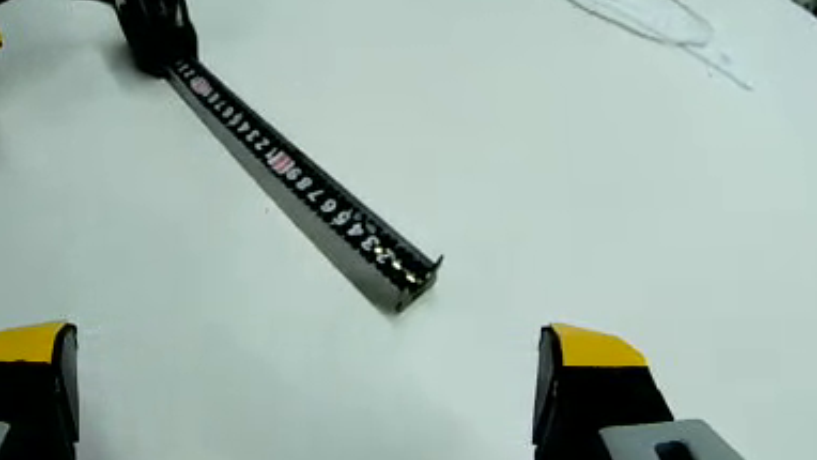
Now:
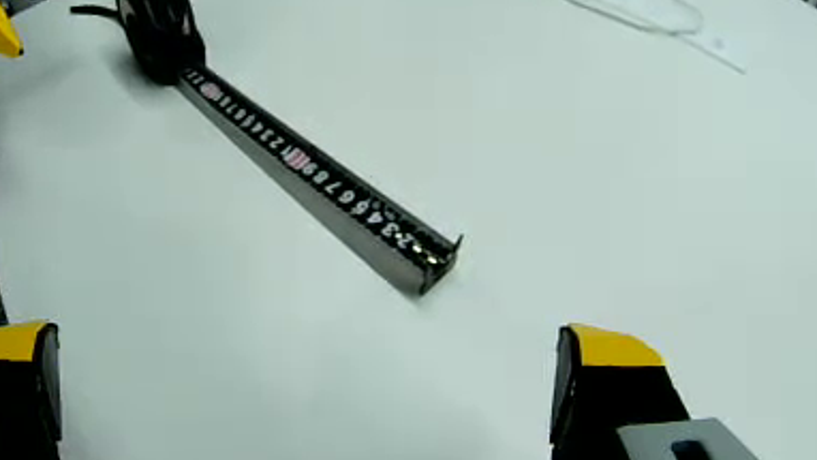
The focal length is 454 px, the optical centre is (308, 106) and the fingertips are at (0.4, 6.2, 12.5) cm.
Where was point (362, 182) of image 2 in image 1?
[345, 192]
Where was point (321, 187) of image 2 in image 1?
[304, 194]
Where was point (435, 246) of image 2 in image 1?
[414, 264]
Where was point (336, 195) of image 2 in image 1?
[318, 204]
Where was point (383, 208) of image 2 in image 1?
[365, 220]
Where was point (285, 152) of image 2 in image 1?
[269, 155]
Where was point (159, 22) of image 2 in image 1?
[150, 14]
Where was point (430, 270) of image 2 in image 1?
[408, 289]
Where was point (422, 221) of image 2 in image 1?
[403, 237]
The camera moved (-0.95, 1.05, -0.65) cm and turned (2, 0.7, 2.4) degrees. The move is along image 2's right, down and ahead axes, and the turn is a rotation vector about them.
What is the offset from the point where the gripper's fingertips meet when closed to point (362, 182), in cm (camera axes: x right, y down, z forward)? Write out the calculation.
Same point in image 1: (345, 192)
Lens distortion: small
With the camera's turn undone = (345, 192) rotated by (-2, -0.7, -2.4) degrees = (344, 207)
Disparity in y = 207 - 182 = 25 px
Pixels from centre = 207 - 106 = 101 px
Depth = (focal length * move down - pixels from centre * move ahead) / disparity = (454 * 1.05 - 101 * (-0.65)) / 25 = (476.7 - (-65.65)) / 25 = 542.35 / 25 = 21.7 cm
Right of the camera = (x - centre x) * depth / focal length = (362 - 308) * 21.7 / 454 = 2.6 cm
Down from the camera = (y - centre y) * depth / focal length = (182 - 106) * 21.7 / 454 = 3.6 cm
From the fingertips = (right, down, depth) - fingertips = (2.6, 3.6, 21.7) - (0.4, 6.2, 12.5) = (2.2, -2.6, 9.2) cm
Would the fingertips close on that exact spot? no
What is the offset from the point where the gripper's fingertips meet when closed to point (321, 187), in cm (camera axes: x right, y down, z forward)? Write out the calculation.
Same point in image 1: (304, 194)
Lens distortion: small
With the camera's turn undone = (304, 194) rotated by (-2, -0.7, -2.4) degrees = (302, 211)
Disparity in y = 211 - 187 = 24 px
Pixels from centre = 211 - 106 = 105 px
Depth = (focal length * move down - pixels from centre * move ahead) / disparity = (454 * 1.05 - 105 * (-0.65)) / 24 = (476.7 - (-68.25)) / 24 = 544.95 / 24 = 22.7 cm
Right of the camera = (x - centre x) * depth / focal length = (321 - 308) * 22.7 / 454 = 0.6 cm
Down from the camera = (y - centre y) * depth / focal length = (187 - 106) * 22.7 / 454 = 4.0 cm
From the fingertips = (right, down, depth) - fingertips = (0.6, 4.0, 22.7) - (0.4, 6.2, 12.5) = (0.2, -2.2, 10.2) cm
Would the fingertips close on that exact spot? no
